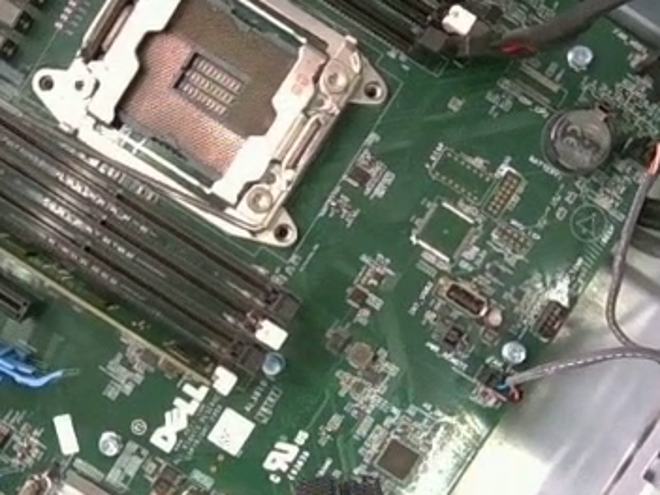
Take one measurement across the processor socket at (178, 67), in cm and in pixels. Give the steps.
Physical span ≈ 8.6 cm
Edge pixels: (96, 17), (317, 153)
Span in pixels = √((317 − 96)² + (153 − 17)²) = 259 px
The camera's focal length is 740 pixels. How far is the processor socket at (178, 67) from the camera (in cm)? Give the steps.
Distance = focal length × physical span ÷ span in pixels = 740 × 8.6 ÷ 259 = 24.6 cm
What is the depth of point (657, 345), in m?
0.269
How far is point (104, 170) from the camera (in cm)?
25.0
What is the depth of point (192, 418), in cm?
25.5
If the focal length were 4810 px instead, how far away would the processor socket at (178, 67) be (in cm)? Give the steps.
Distance = focal length × physical span ÷ span in pixels = 4810 × 8.6 ÷ 259 = 159.7 cm
